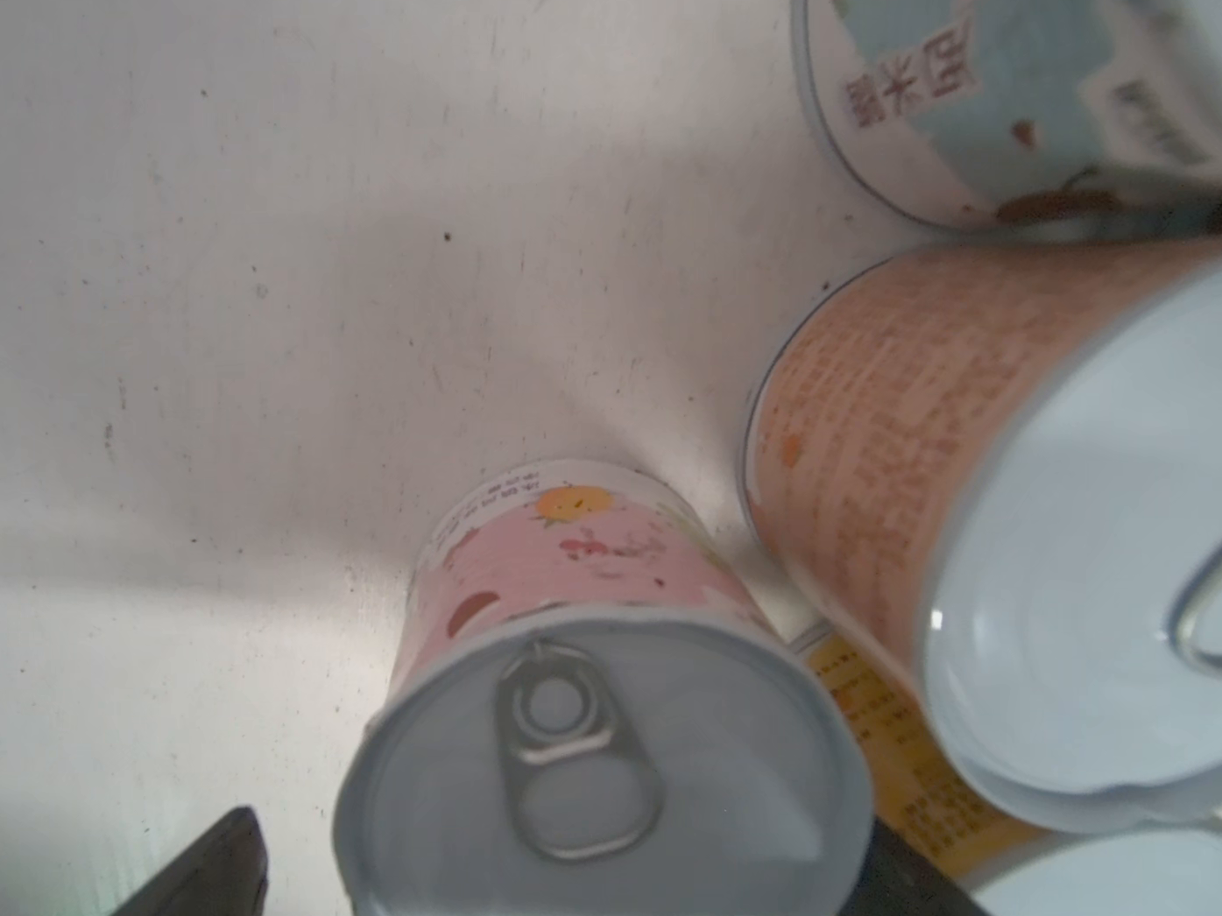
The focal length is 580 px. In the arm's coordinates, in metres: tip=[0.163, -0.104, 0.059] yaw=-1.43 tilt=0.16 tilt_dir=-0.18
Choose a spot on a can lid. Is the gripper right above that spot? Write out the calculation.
Can lid: pixel (1114, 680)
Where the gripper would land: (515, 664)
Offset right in the picture ~ 0.077 m
Offset up in the picture ~ 0.032 m, after correcting for the viewing angle (in raw pixels, the point is below the landing spot)
Picture right, in the arm's axes = (cos(yaw), sin(yaw)) = (cos(-1.43), sin(-1.43)) = (0.140, -0.990)
Picture up, in the arm's axes = (-sin(yaw), cos(yaw)) = (0.990, 0.140)
Move = offset right * picture right + offset up * picture up = 0.077 * (0.140, -0.990) + 0.032 * (0.990, 0.140) = (0.042, -0.072) m
New position = tip + move = (0.163, -0.104) + (0.042, -0.072) = (0.205, -0.176) m
Length of the move = sqrt(0.042**2 + (-0.072)**2) = 0.083 m
Lined up (within 0.02 m)? 0.083 >= 0.02, so no
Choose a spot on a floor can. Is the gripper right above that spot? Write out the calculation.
Floor can: pixel (1161, 903)
Where the gripper would land: (515, 664)
Offset right in the picture ~ 0.096 m
Offset up in the picture ~ -0.005 m
Picture right, in the arm's axes = (cos(yaw), sin(yaw)) = (cos(-1.43), sin(-1.43)) = (0.140, -0.990)
Picture up, in the arm's axes = (-sin(yaw), cos(yaw)) = (0.990, 0.140)
Move = offset right * picture right + offset up * picture up = 0.096 * (0.140, -0.990) + (-0.005) * (0.990, 0.140) = (0.008, -0.096) m
New position = tip + move = (0.163, -0.104) + (0.008, -0.096) = (0.171, -0.200) m
Length of the move = sqrt(0.008**2 + (-0.096)**2) = 0.096 m
Lined up (within 0.02 m)? 0.096 >= 0.02, so no
